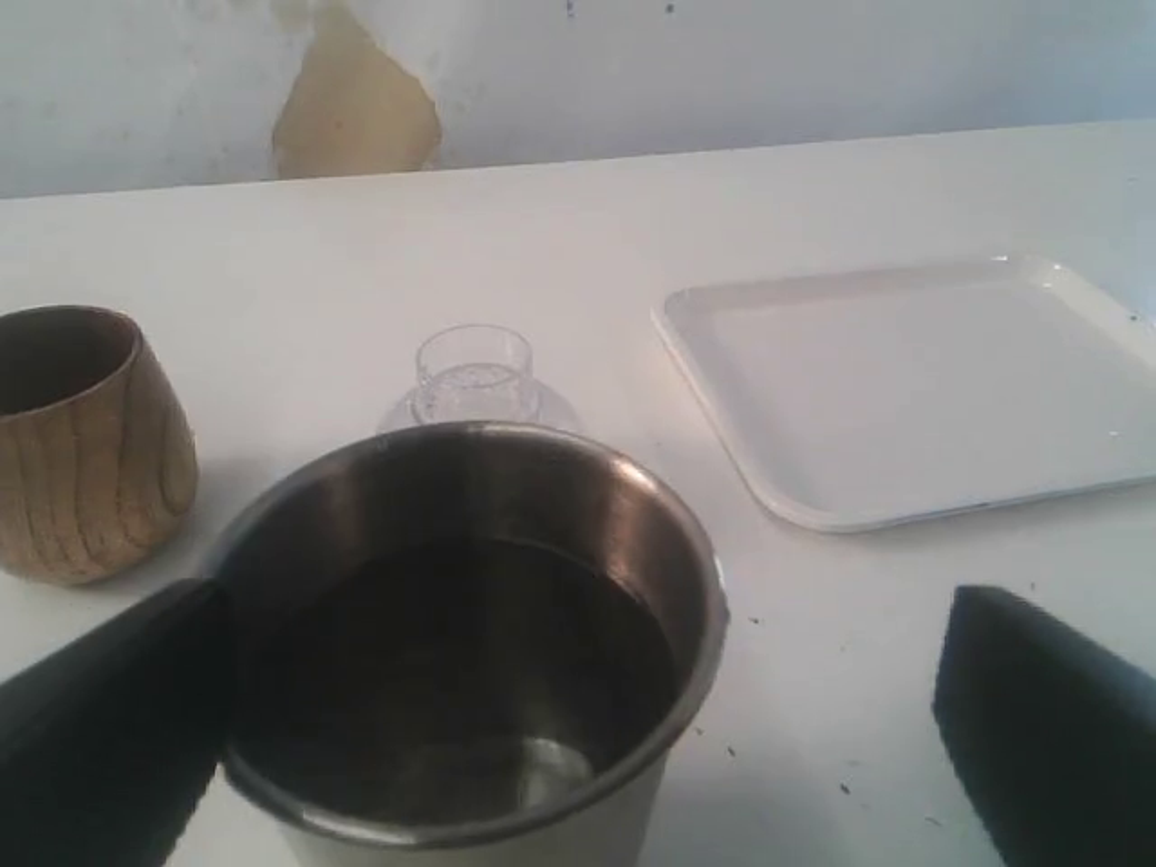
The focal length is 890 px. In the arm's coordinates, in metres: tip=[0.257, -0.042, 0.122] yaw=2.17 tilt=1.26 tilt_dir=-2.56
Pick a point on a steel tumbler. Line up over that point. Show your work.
Steel tumbler: at (472, 652)
Going straight down, the gripper lands: below the picture
Gap right in the picture: about -0.022 m
Gap up in the picture: about 0.043 m
Picture right, in the arm's axes = (cos(yaw), sin(yaw)) = (cos(2.17), sin(2.17)) = (-0.564, 0.826)
Picture up, in the arm's axes = (-sin(yaw), cos(yaw)) = (-0.826, -0.564)
Move = gap right * picture right + gap up * picture up = -0.022 * (-0.564, 0.826) + 0.043 * (-0.826, -0.564) = (-0.023, -0.042) m
Target = tip + move = (0.257, -0.042) + (-0.023, -0.042) = (0.234, -0.084) m
Distance to move = sqrt((-0.023)^2 + (-0.042)^2) = 0.048 m
Lined up before moving (within 0.02 m)? 0.048 >= 0.02, so no
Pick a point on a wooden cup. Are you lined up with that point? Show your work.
Wooden cup: at (82, 443)
Going straight down, the gripper lands: below the picture
Gap right in the picture: about -0.149 m
Gap up in the picture: about 0.131 m
Picture right, in the arm's axes = (cos(yaw), sin(yaw)) = (cos(2.17), sin(2.17)) = (-0.564, 0.826)
Picture up, in the arm's axes = (-sin(yaw), cos(yaw)) = (-0.826, -0.564)
Move = gap right * picture right + gap up * picture up = -0.149 * (-0.564, 0.826) + 0.131 * (-0.826, -0.564) = (-0.024, -0.197) m
Target = tip + move = (0.257, -0.042) + (-0.024, -0.197) = (0.233, -0.239) m
Distance to move = sqrt((-0.024)^2 + (-0.197)^2) = 0.198 m
Lined up (within 0.02 m)? 0.198 >= 0.02, so no
